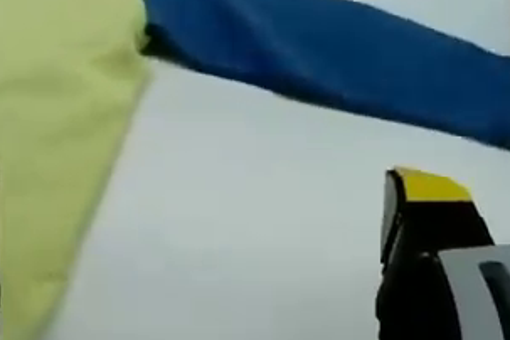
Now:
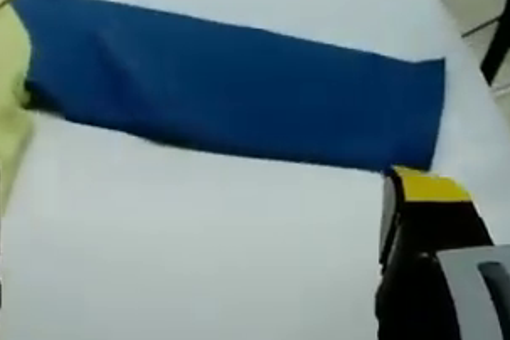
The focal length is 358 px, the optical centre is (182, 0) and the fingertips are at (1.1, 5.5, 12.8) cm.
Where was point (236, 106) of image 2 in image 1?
[358, 71]
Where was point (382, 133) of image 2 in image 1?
[478, 112]
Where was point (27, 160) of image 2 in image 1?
[145, 105]
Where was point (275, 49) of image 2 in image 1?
[383, 26]
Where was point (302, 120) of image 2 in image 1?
[415, 90]
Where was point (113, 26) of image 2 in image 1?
out of view
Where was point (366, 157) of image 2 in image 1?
[469, 129]
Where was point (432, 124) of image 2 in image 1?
out of view
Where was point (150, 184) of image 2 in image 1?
[286, 136]
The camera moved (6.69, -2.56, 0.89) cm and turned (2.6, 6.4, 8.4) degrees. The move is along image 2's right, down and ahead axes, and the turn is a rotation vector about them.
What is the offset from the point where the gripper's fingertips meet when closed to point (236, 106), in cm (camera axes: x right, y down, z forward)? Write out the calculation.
Same point in image 1: (358, 71)
Lens distortion: too large to triangulate
Estimated depth ~ 21.8 cm
Right of the camera ~ 3.4 cm
Down from the camera ~ 6.7 cm
Offset = (right, down, depth) - fingertips = (3.4, 6.7, 21.8) - (1.1, 5.5, 12.8) = (2.3, 1.2, 9.0) cm
Between the fingers? no
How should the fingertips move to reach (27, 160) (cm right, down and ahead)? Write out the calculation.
Same point in image 1: (145, 105)
Lens distortion: too large to triangulate
Estimated depth ~ 20.7 cm
Right of the camera ~ -10.4 cm
Down from the camera ~ 10.7 cm
Offset = (right, down, depth) - fingertips = (-10.4, 10.7, 20.7) - (1.1, 5.5, 12.8) = (-11.5, 5.2, 7.9) cm
Between the fingers? no
